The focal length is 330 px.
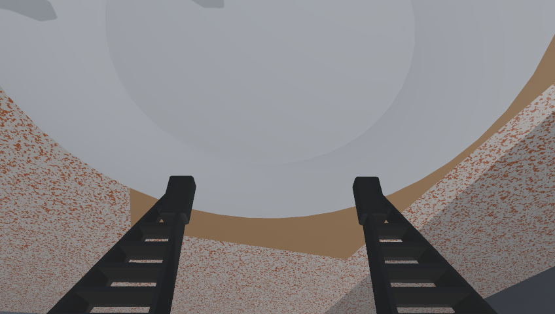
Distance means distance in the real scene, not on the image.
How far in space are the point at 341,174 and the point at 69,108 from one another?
171 millimetres

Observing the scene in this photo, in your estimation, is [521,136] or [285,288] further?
[285,288]

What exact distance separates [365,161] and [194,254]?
8.88 inches

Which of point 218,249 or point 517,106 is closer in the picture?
point 517,106

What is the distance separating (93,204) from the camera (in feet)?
0.92

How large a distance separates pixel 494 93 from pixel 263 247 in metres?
0.25

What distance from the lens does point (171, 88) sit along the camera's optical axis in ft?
0.60

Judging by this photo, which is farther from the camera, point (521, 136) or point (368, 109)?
point (521, 136)

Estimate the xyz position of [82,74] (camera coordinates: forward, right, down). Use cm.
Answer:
(16.9, -10.0, -4.2)

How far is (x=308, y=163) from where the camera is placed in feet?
0.75

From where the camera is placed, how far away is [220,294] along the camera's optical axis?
0.45 m

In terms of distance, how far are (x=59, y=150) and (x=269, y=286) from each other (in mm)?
300

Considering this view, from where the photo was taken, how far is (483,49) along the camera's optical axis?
0.15 meters

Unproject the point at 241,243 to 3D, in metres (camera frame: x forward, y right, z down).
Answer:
(0.335, -0.037, 0.088)

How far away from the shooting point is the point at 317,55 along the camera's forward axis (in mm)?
166

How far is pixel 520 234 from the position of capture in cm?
31.8

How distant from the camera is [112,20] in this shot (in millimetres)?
152
